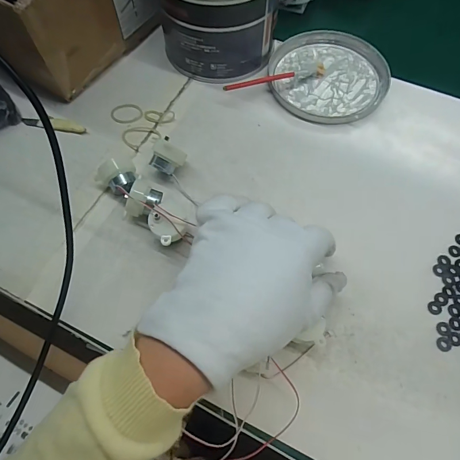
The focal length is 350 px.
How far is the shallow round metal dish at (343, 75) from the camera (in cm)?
39.2
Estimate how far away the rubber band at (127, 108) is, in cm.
37.5
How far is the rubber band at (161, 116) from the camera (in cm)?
36.9
